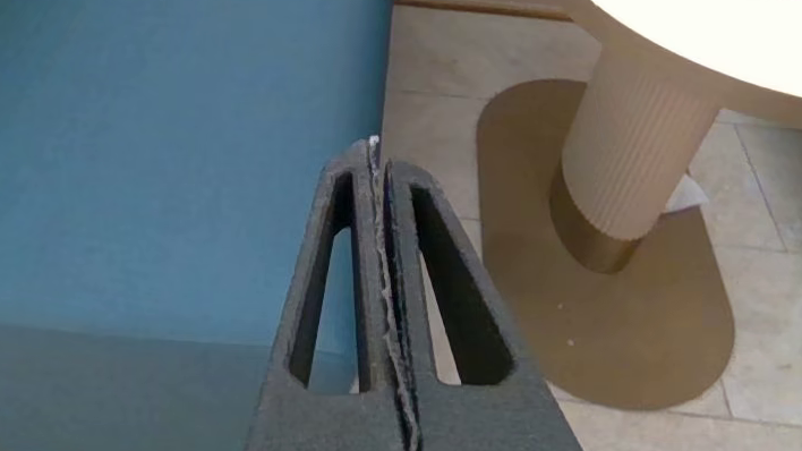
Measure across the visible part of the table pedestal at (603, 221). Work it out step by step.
Actual span: about 48.5 cm
Opposite edges: (592, 80), (618, 407)
Span in pixels = sqrt((618 - 592)^2 + (407 - 80)^2) = 328 px
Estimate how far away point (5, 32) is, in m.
0.87
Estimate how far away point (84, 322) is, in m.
0.61
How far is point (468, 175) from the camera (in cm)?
135.9
